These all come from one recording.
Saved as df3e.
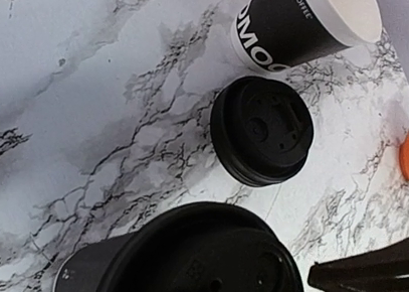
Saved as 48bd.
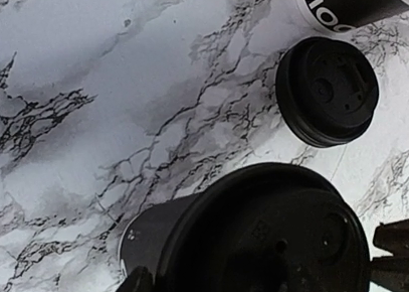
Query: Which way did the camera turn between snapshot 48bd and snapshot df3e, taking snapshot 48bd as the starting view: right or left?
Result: right
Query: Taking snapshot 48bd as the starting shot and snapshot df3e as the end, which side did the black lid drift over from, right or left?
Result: right
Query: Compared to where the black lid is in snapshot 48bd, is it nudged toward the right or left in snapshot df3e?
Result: left
